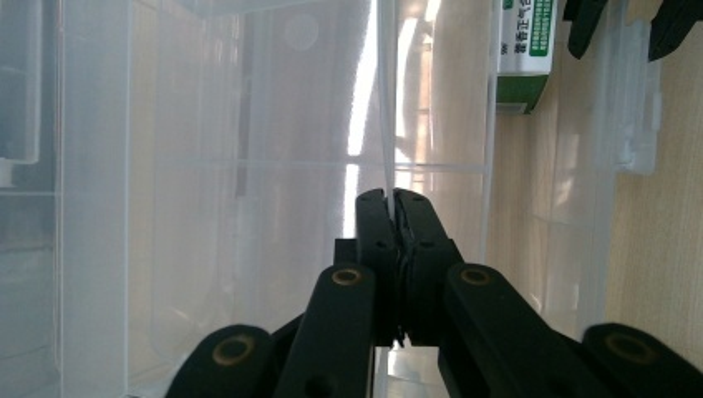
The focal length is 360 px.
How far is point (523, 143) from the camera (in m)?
0.259
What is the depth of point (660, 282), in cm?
23.1
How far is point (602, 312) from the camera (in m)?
0.241
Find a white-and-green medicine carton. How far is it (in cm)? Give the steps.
Position in the image: (528, 20)
Edges: (499, 54), (550, 57)
Size in pixels = √((550 - 499)² + (57 - 54)²) = 51 px
True size ≈ 2.3 cm
Distance = focal length × true size / size in pixels = 360 × 2.3 / 51 = 16.2 cm
